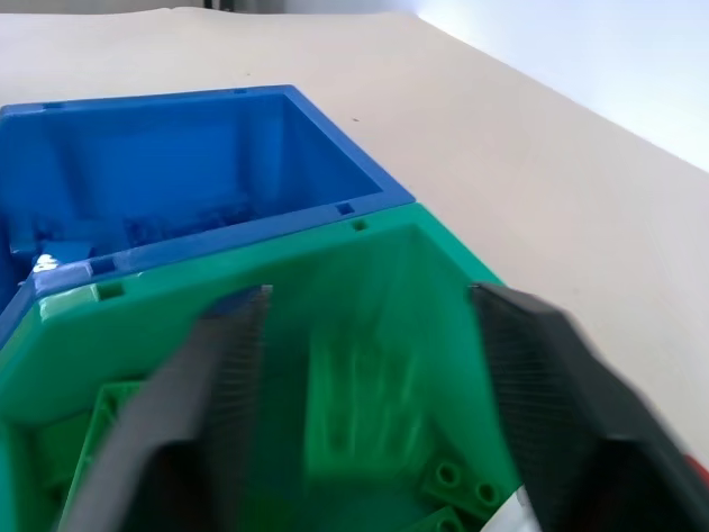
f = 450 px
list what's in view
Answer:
blue bin, green bin, plastic pieces in both, black gripper fingers, pale tabletop
Is the gap between the camera and the point at 483,296 smaller than 20 centimeters?
Answer:
yes
Please determine whether the blurred green block near 362,385 is closer to the camera than the point at 618,111.
Answer:
yes
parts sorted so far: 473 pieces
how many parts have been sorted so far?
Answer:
473 pieces
Can you see whether the point at 287,124 or the point at 30,488 is farther from the camera?
Answer:
the point at 287,124
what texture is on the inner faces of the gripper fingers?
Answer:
fine parallel ridges
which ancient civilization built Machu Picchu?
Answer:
the Inca
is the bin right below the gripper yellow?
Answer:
no, it's green
